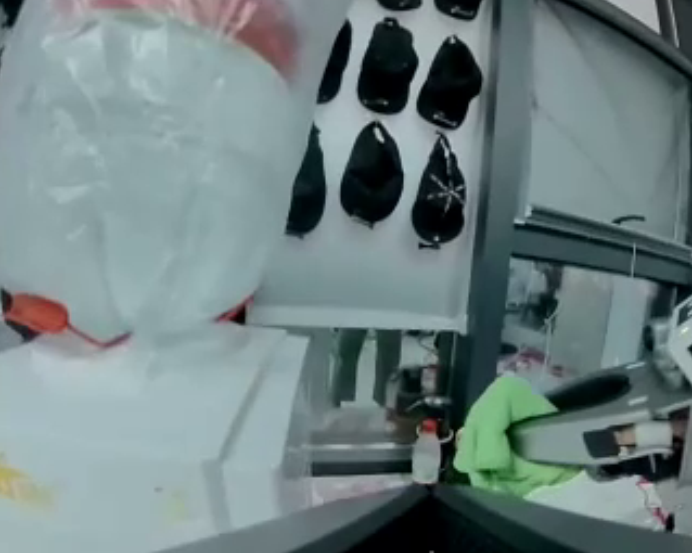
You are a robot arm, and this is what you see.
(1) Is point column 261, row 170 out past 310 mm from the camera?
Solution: Nope.
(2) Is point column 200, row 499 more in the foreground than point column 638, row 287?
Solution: Yep.
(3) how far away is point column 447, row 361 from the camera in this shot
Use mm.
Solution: 824 mm.
